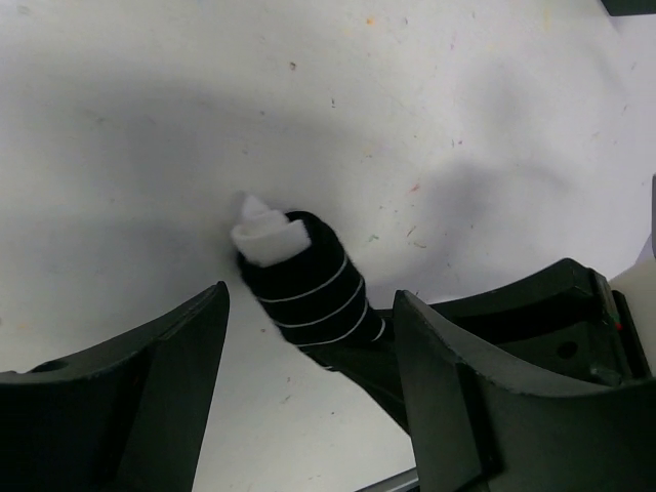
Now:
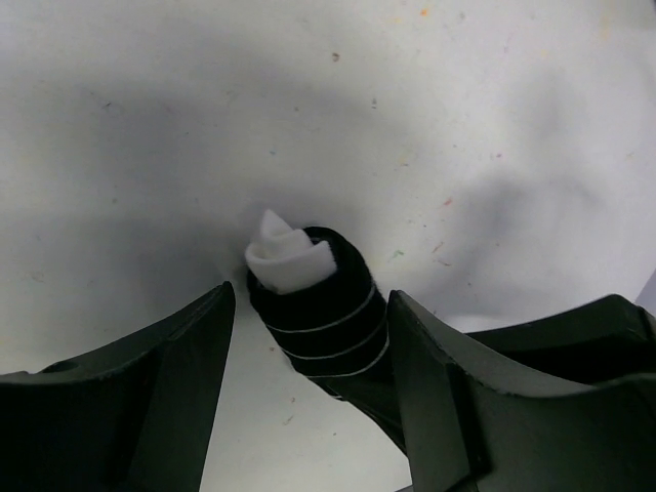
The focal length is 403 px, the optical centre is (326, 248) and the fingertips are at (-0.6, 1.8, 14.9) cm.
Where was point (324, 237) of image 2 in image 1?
[300, 217]
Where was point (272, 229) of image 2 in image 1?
[252, 210]
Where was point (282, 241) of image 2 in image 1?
[261, 219]
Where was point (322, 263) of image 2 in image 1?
[297, 238]
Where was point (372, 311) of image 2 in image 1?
[347, 280]
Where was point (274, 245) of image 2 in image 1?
[254, 223]
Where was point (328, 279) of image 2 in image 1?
[304, 252]
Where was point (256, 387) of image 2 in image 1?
[254, 366]
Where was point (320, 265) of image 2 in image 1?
[295, 240]
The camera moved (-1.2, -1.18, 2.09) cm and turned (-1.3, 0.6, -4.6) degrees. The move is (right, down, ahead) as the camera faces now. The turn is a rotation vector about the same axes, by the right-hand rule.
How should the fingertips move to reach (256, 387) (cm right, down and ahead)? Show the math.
Same point in image 1: (254, 366)
Lens distortion: small
With the camera's turn undone = (254, 366) rotated by (1.3, -0.6, 4.6) degrees = (241, 350)
Parallax in y = 350 - 387 = -37 px
Pixels from centre = 350 - 248 = 102 px
Depth = (focal length × move down - pixels from centre × move ahead) / parallax = (403 × (-1.18) - 102 × 2.09) / (-37) = (-475.54 - 213.18) / (-37) = -688.72 / (-37) = 18.6 cm
Right of the camera = (x - centre x) × depth / focal length = (256 - 326) × 18.6 / 403 = -3.2 cm
Down from the camera = (y - centre y) × depth / focal length = (387 - 248) × 18.6 / 403 = 6.4 cm
From the fingertips = (right, down, depth) - fingertips = (-3.2, 6.4, 18.6) - (-0.6, 1.8, 14.9) = (-2.6, 4.6, 3.7) cm
If I closed now, would that point be between the fingertips? no
